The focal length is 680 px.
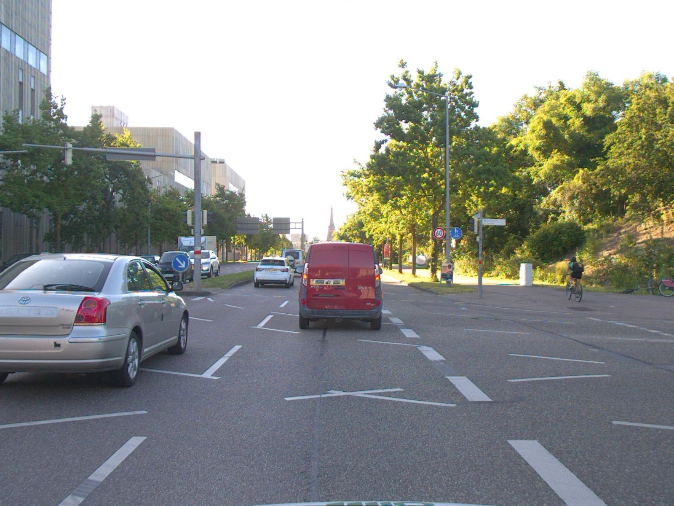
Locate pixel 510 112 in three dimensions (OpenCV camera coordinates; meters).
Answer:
(16.56, -12.81, 64.77)

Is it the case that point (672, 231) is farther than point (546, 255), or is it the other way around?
point (546, 255)

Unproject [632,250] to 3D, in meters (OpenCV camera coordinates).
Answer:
(15.19, -0.11, 34.73)

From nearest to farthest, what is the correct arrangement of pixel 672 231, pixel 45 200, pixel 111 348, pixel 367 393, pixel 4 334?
pixel 4 334
pixel 111 348
pixel 367 393
pixel 672 231
pixel 45 200

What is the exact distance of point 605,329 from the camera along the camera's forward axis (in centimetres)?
1480

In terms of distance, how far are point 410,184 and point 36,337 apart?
35349mm

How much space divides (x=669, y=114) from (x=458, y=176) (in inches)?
441

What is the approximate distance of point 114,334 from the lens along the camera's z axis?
6.93 meters

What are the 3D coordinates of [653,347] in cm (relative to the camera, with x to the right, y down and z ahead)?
(544, 155, 1164)

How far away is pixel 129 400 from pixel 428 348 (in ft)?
18.5

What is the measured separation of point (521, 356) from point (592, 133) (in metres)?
43.6

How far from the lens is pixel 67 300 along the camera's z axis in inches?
258

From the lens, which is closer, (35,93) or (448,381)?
(448,381)

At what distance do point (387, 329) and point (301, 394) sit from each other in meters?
7.04

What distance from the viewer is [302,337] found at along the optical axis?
12.9 m

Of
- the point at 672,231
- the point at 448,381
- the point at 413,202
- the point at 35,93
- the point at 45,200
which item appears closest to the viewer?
the point at 448,381

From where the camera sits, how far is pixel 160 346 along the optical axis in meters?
8.99

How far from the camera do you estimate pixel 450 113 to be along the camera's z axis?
38.7 m

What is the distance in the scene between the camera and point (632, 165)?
35717 mm

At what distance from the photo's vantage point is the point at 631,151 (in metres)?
37.0

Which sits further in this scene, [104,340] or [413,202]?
[413,202]

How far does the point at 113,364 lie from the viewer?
7.04 meters

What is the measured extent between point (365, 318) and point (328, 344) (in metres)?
2.07
